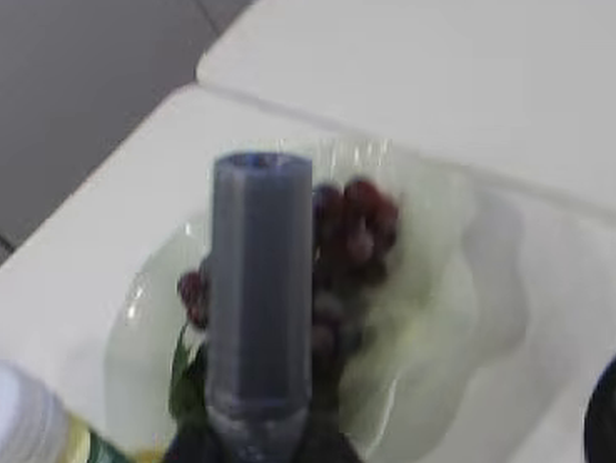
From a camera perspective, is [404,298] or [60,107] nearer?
[404,298]

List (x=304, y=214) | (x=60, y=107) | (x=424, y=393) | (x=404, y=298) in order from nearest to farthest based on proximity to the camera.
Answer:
(x=304, y=214) → (x=424, y=393) → (x=404, y=298) → (x=60, y=107)

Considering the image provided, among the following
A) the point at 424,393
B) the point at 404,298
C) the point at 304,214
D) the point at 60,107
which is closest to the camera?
the point at 304,214

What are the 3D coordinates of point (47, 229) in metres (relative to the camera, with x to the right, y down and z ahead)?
(-0.231, -0.002, 0.716)

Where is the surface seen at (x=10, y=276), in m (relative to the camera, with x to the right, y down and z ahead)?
(-0.256, 0.039, 0.693)

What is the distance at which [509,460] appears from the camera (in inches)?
14.64

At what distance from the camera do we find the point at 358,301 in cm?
47.2

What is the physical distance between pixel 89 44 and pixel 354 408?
2.718ft

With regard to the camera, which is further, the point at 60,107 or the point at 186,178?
the point at 60,107

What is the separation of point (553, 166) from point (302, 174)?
40.4 cm

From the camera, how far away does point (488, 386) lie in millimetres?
403

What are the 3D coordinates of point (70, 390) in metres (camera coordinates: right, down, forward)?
(-0.163, 0.109, 0.551)

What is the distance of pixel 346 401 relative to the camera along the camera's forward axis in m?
0.437

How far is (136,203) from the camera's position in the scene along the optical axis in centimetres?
67.4

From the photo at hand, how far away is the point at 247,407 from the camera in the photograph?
102mm

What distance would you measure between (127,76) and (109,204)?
1.690 feet

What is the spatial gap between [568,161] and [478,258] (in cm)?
7.7

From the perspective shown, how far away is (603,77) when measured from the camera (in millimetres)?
506

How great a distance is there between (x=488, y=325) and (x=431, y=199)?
73 millimetres

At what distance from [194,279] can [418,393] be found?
0.135 meters

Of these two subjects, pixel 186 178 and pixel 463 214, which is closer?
pixel 463 214

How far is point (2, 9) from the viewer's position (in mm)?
1024

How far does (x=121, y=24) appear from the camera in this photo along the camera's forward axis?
3.728 feet
